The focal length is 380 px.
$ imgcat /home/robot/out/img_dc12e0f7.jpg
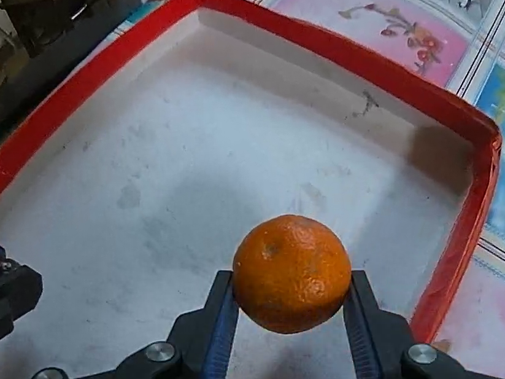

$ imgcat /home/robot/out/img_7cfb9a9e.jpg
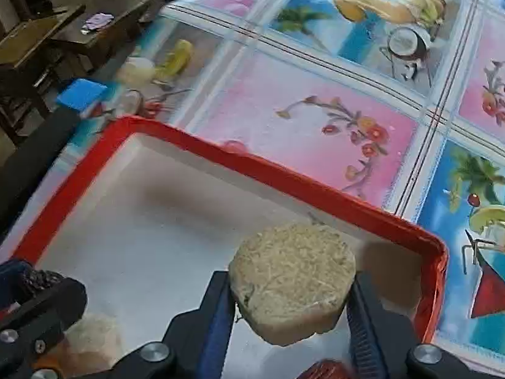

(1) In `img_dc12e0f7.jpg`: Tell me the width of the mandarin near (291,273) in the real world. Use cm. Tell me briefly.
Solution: Around 4 cm across.
